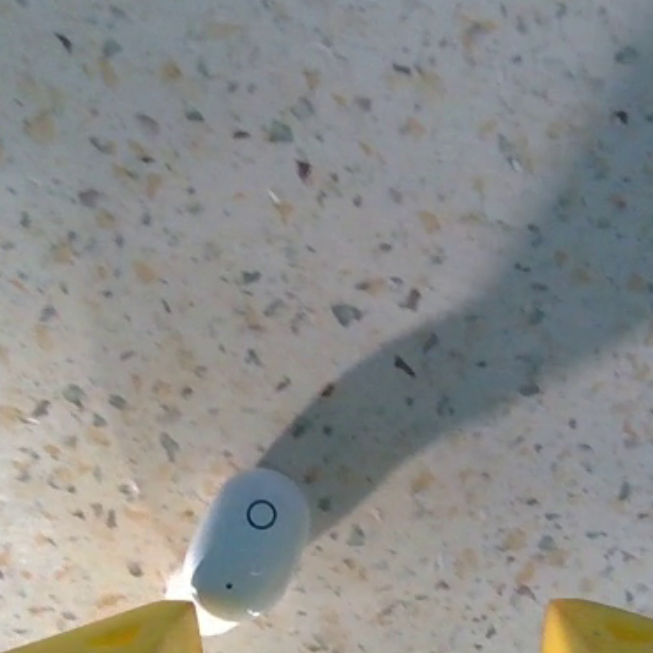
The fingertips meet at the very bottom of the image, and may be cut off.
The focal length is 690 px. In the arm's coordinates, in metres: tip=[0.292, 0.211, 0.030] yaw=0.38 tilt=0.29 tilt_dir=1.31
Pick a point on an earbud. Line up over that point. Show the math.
Earbud: at (242, 556)
Going straight down, the gripper lands at: (348, 565)
Error right in the image ≈ -0.017 m
Error up in the image ≈ 0.010 m
Image right, in the arm's axes = (cos(yaw), sin(yaw)) = (cos(0.38), sin(0.38)) = (0.929, 0.371)
Image up, in the arm's axes = (-sin(yaw), cos(yaw)) = (-0.371, 0.929)
Move = error right × image right + error up × image up = -0.017 × (0.929, 0.371) + 0.010 × (-0.371, 0.929) = (-0.020, 0.003) m
Goal = tip + move = (0.292, 0.211) + (-0.020, 0.003) = (0.272, 0.214) m
Distance to move = √((-0.020)² + 0.003²) = 0.02022 m
Lined up already (within 0.02 m)? 0.02022 ≥ 0.02, so no
